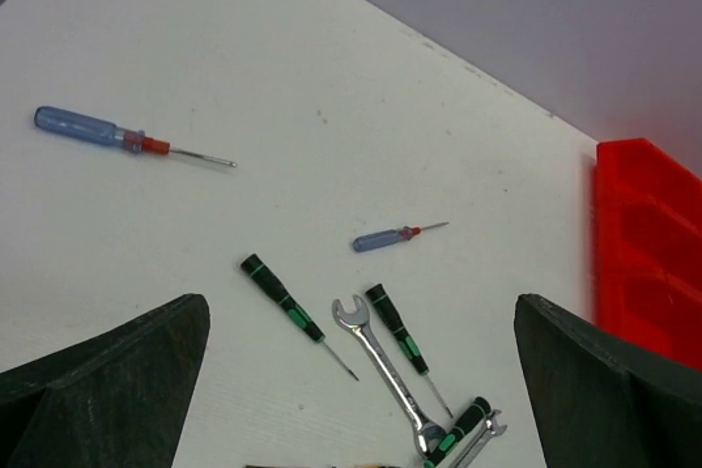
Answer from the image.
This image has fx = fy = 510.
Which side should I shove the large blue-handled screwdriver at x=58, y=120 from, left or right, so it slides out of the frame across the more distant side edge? left
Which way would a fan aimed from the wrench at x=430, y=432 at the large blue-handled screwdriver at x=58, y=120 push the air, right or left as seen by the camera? left
